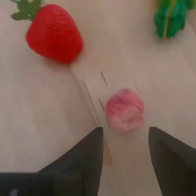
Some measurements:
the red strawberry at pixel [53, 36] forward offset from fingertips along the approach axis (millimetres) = 46
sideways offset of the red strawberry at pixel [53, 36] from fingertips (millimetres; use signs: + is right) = -53
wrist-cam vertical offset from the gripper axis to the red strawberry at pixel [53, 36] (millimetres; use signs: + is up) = 54
